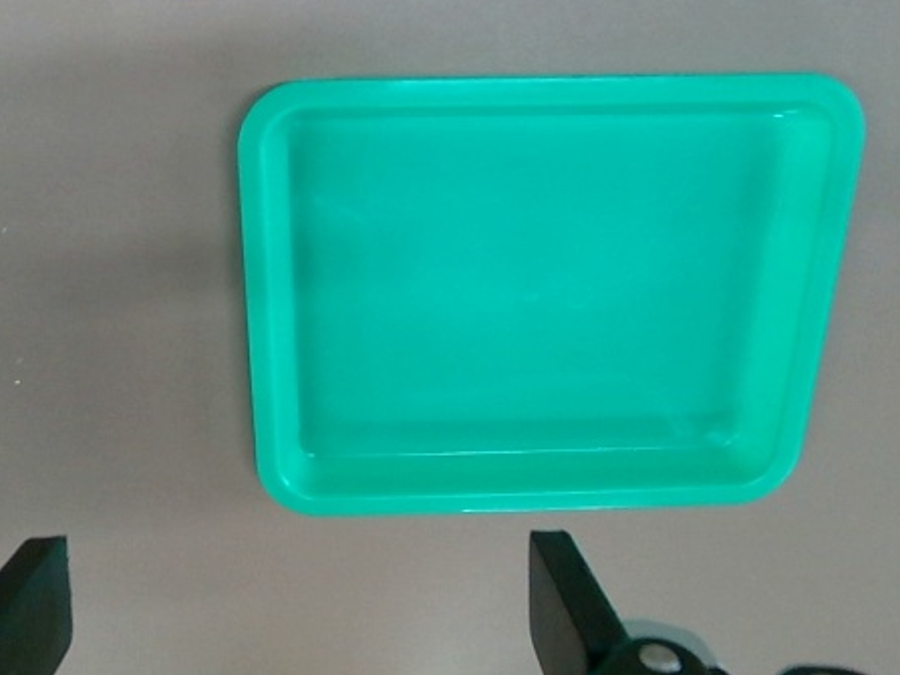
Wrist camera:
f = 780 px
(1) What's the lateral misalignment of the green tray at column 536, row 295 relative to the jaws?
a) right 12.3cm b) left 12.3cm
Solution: a
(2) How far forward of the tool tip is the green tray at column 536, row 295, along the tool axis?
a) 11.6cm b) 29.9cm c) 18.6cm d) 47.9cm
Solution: b
